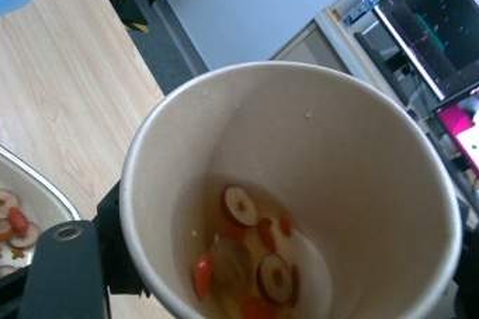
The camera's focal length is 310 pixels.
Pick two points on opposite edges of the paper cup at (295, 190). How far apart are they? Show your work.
True size ~ 7.7 cm
Edges: (120, 190), (453, 190)
Size in pixels = 453 - 120 = 333 px
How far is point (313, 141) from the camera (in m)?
0.114
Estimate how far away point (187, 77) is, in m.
1.641
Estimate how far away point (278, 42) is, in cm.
145.6
